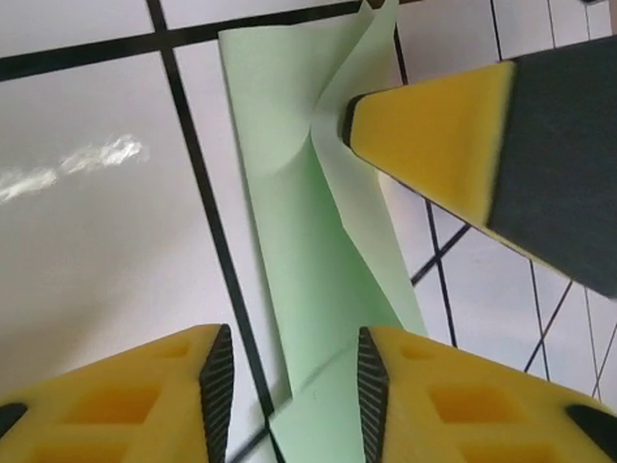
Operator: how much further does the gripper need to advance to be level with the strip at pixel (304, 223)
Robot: 0.054 m
